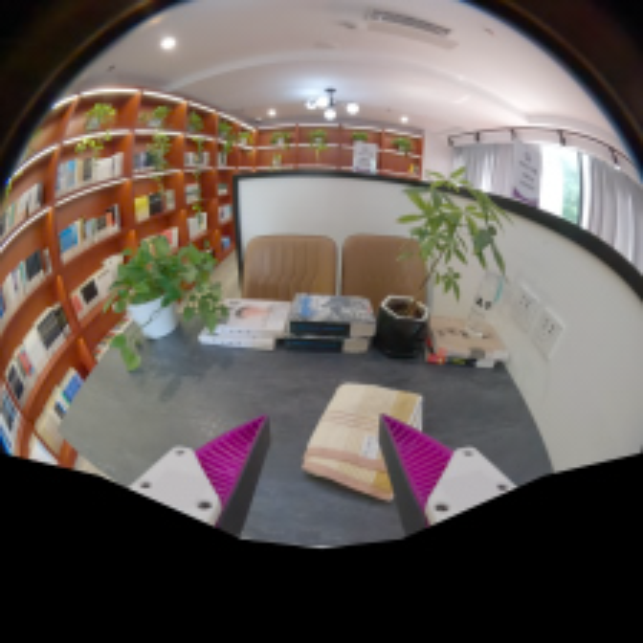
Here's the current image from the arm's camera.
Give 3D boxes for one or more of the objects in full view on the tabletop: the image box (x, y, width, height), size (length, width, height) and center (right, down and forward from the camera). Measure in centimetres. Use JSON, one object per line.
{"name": "beige folded towel", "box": [301, 385, 121, 114], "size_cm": [19.6, 16.5, 5.7], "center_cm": [7.4, 19.7, 39.1]}

